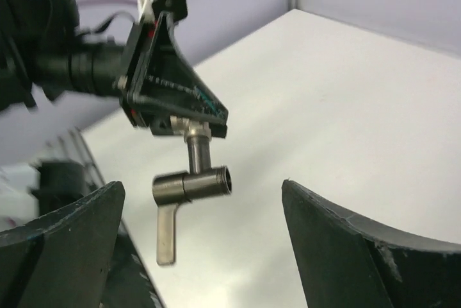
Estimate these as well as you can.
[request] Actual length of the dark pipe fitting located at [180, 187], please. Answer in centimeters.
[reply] roughly 6.7 centimeters
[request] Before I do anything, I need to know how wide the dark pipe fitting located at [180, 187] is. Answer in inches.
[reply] roughly 0.9 inches
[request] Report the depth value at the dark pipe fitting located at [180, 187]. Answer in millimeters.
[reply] roughly 230 millimeters
